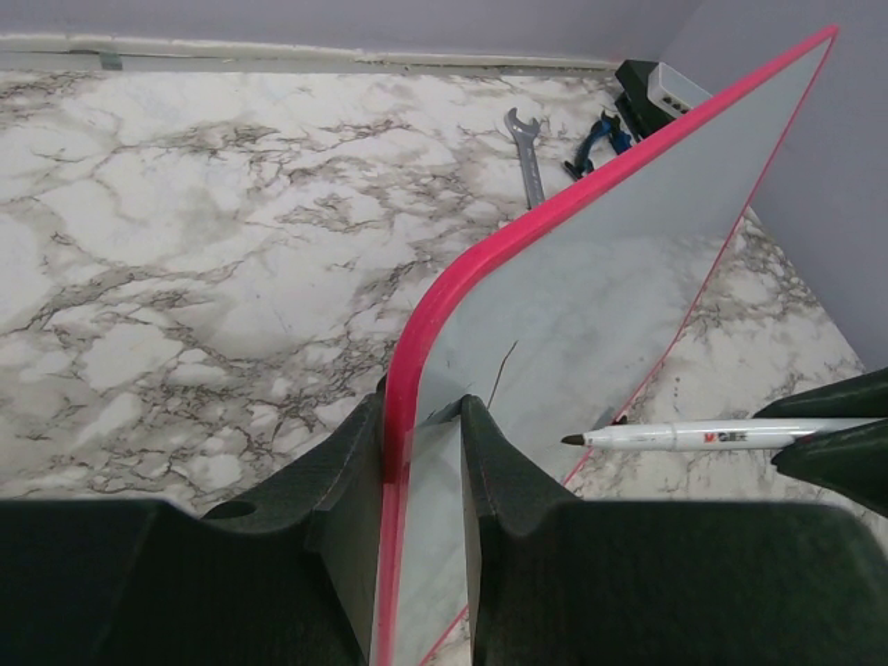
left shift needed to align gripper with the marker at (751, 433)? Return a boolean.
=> False
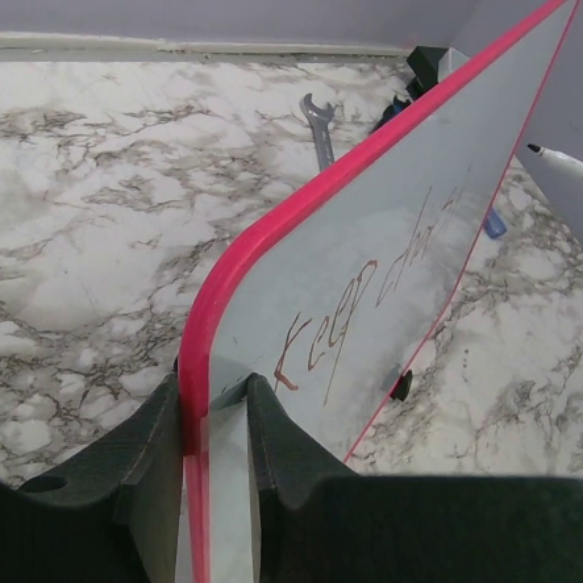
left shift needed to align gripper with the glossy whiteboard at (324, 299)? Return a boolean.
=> False
